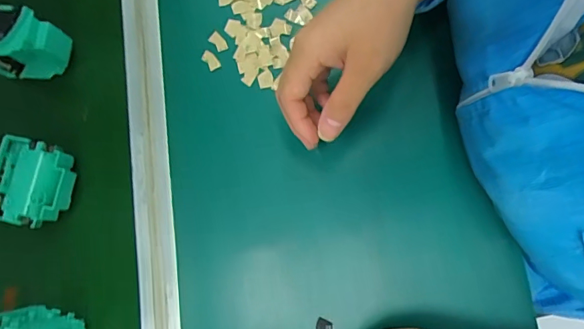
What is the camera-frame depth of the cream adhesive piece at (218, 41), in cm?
41.5
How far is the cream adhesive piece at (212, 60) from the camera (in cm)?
41.2
